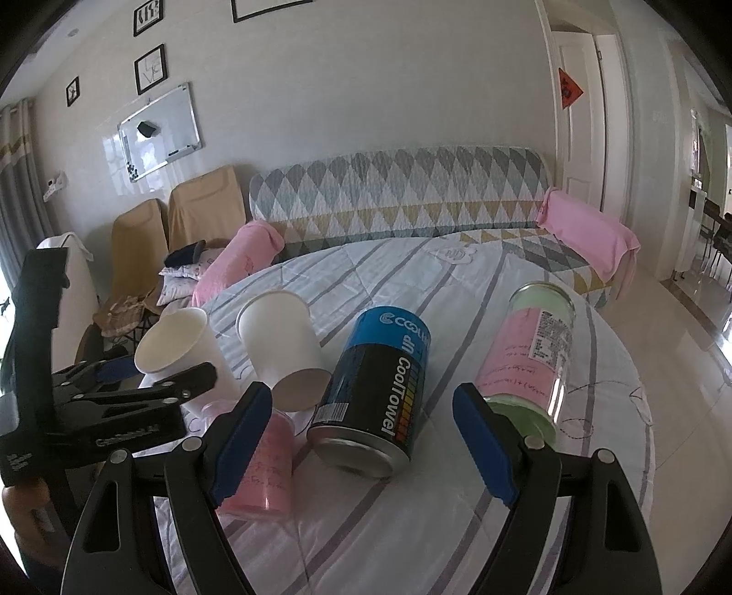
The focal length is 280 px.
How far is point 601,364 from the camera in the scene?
0.19 meters

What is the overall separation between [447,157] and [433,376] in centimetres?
133.3

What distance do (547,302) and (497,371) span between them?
0.08 metres

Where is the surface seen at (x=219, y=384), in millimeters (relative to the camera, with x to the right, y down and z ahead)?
(-112, 56, 199)

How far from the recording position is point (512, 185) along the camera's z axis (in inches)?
47.65

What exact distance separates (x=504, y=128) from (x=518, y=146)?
14.0 cm

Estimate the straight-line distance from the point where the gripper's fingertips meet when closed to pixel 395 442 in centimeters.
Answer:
3.8

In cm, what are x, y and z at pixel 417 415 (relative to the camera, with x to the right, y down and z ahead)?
(3.6, 6.4, 16.9)

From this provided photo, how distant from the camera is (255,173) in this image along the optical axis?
4.318ft

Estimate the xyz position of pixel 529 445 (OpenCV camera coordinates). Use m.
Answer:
(0.053, 0.041, 0.070)

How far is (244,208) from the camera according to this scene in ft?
4.31

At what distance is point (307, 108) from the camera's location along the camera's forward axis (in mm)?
1139

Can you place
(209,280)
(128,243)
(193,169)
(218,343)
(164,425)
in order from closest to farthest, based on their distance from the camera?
(164,425) < (218,343) < (209,280) < (193,169) < (128,243)

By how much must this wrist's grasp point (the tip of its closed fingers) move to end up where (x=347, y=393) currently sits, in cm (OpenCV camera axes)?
(-0.9, 1.0, 2.9)

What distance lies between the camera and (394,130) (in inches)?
48.66

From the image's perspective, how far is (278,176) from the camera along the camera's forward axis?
1243 mm

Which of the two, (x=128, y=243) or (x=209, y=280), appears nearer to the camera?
(x=209, y=280)

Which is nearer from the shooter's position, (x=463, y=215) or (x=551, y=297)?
(x=551, y=297)

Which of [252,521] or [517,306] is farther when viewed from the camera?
[517,306]

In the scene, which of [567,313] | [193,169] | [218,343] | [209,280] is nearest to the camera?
[567,313]

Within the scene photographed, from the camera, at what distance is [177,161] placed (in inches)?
47.23

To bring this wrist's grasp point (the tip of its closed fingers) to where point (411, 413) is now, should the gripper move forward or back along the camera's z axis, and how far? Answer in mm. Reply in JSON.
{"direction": "forward", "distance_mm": 32}

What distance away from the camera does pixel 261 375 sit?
0.21 m

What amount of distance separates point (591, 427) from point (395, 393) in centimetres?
16.5

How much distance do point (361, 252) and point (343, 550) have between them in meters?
0.39

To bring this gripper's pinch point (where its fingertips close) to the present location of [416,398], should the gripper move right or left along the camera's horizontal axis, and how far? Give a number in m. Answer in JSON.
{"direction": "right", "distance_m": 0.033}

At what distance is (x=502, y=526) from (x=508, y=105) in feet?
5.98
